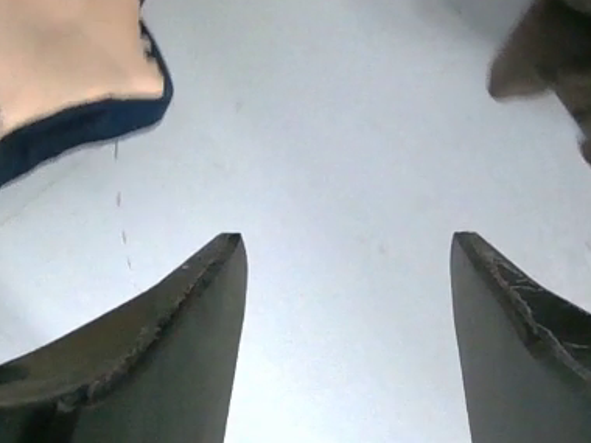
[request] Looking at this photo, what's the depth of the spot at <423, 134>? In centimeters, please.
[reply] 22.3
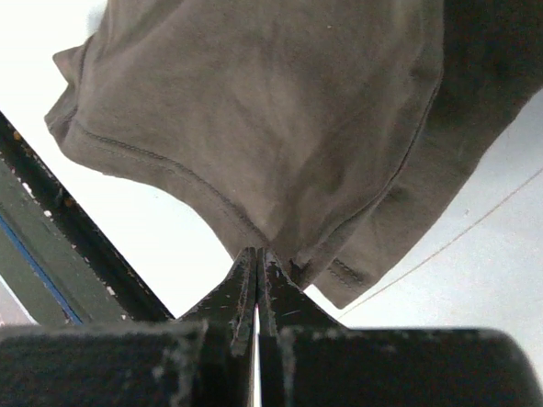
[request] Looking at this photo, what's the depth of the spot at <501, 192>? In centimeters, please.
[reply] 13.8
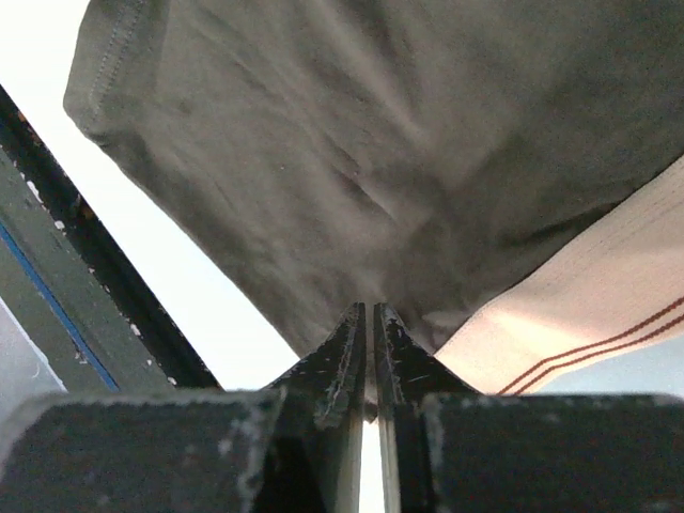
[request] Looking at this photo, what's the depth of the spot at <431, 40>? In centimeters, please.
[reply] 12.7
